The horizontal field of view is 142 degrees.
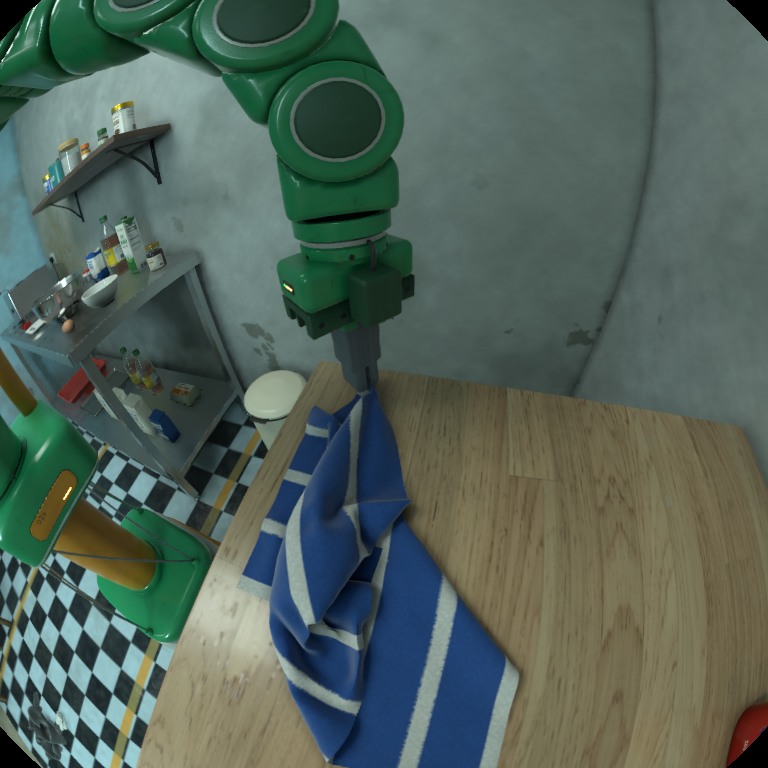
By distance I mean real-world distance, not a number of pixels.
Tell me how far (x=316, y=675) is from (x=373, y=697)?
0.038m

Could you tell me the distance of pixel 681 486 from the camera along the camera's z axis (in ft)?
0.651

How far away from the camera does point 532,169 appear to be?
0.561 meters

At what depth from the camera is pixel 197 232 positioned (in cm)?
88.5

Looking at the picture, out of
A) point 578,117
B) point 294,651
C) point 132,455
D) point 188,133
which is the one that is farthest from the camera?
point 132,455

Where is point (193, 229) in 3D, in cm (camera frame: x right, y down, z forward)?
(-68.9, -55.9, 87.8)

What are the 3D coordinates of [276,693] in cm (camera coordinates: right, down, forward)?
(-6.8, 19.7, 11.8)

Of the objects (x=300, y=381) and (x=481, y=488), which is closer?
(x=481, y=488)

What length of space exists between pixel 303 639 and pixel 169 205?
1292mm

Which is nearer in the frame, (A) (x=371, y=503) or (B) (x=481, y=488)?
(A) (x=371, y=503)

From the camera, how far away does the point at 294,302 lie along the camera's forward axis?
208 mm

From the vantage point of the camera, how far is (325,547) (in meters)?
0.163

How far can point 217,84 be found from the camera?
1.649 ft

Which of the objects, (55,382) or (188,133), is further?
(55,382)

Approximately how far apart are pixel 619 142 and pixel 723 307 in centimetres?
47.5

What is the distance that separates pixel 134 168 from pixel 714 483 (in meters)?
1.708

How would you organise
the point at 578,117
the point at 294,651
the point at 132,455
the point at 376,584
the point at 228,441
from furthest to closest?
the point at 228,441 > the point at 132,455 > the point at 578,117 > the point at 376,584 > the point at 294,651

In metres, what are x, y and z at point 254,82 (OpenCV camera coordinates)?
(-0.065, -0.152, 0.093)

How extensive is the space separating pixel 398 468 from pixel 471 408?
98 mm

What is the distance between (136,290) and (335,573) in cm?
104.6

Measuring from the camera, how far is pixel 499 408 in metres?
0.290

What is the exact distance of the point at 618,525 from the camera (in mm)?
188

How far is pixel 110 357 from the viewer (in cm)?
170.2
